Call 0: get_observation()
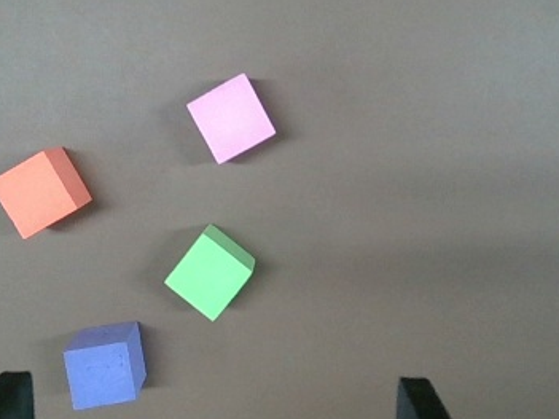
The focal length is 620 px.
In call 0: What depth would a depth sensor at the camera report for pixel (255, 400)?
66.5 centimeters
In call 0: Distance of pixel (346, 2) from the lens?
60.4 centimeters
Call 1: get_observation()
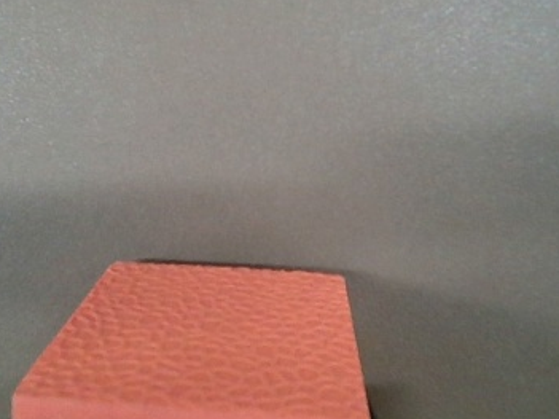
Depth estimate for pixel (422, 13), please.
14.8 centimeters
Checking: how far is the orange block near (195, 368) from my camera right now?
11.7 centimeters
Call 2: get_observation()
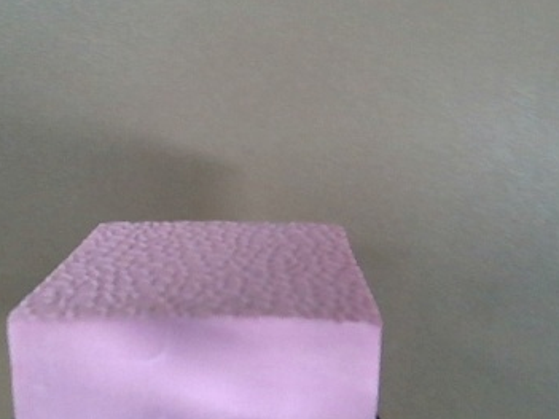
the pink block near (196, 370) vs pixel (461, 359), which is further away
pixel (461, 359)
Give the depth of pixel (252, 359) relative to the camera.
10.2 centimeters
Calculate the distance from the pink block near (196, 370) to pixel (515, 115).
15.9 centimeters
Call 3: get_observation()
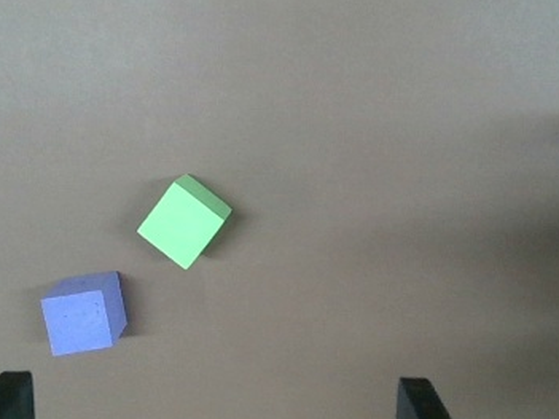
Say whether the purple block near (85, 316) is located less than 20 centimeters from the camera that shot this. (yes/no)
no
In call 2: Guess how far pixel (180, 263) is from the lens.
12.6 centimeters
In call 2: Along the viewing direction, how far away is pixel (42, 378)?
10.2 centimeters
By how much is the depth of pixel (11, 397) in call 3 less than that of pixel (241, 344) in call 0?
51.7 centimeters
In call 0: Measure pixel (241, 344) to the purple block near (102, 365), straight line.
14.4 centimeters
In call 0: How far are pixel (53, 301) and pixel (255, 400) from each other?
23.7 centimeters
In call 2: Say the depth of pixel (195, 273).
12.1 centimeters
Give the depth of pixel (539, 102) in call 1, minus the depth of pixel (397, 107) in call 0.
-47.2 centimeters
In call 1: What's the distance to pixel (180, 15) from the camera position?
14.9 centimeters
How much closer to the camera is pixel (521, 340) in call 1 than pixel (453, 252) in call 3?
48.3 centimeters
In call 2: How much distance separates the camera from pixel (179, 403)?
10.3 centimeters
